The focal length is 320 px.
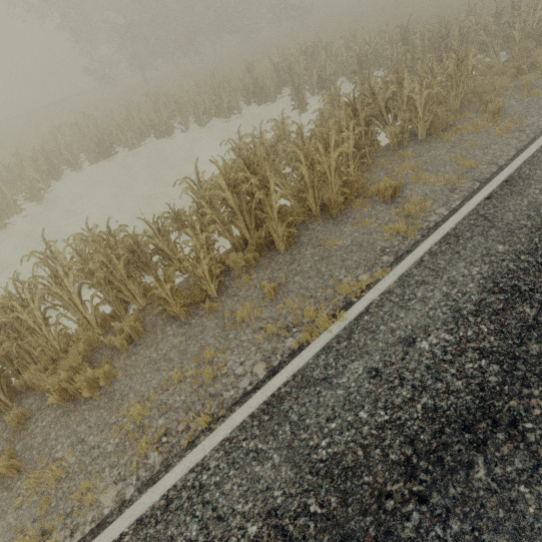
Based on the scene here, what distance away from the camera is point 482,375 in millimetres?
3747

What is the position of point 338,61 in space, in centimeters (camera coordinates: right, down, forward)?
(356, -1124, 1717)

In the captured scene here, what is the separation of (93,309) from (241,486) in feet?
14.5

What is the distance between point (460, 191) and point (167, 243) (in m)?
6.29

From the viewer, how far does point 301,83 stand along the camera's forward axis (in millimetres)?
14172

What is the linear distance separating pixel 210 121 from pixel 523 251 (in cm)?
1606

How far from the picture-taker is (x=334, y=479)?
10.8 feet

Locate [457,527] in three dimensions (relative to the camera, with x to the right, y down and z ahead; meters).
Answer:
(1.55, 2.15, 2.84)

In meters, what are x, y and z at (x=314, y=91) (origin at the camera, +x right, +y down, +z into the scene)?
(2.06, -8.73, 15.54)

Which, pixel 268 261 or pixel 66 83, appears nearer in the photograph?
pixel 268 261

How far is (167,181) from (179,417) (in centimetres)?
1101

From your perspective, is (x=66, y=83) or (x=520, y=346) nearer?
(x=520, y=346)

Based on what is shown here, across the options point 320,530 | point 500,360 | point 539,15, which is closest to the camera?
point 320,530

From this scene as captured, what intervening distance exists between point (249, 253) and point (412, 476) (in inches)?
171

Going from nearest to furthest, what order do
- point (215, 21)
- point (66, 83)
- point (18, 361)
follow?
point (18, 361)
point (215, 21)
point (66, 83)

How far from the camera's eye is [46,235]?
1186cm

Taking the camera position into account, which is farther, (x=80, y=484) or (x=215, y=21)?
(x=215, y=21)

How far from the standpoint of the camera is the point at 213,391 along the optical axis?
4.53 metres

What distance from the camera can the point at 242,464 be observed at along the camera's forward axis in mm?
3595

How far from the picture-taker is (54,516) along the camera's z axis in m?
3.75
